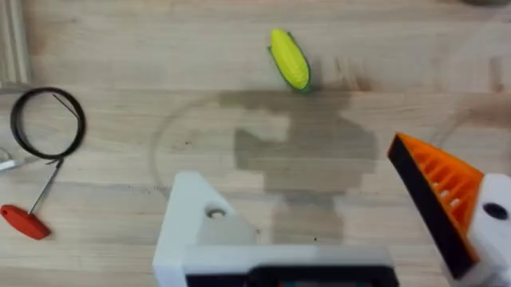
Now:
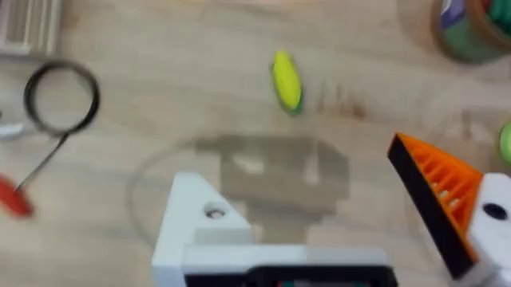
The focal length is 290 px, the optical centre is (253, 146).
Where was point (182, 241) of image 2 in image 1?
on the gripper
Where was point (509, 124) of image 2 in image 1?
out of view
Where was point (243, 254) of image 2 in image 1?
on the gripper
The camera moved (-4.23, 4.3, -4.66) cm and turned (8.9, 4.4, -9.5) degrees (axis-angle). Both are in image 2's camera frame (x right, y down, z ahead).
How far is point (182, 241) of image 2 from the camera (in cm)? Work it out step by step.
Same point in image 1: it moves with the camera, so can't triangulate
Estimated depth ≈ 11.9 cm
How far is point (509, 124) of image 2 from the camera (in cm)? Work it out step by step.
Same point in image 1: out of view, so can't triangulate
Estimated depth ≈ 45.0 cm
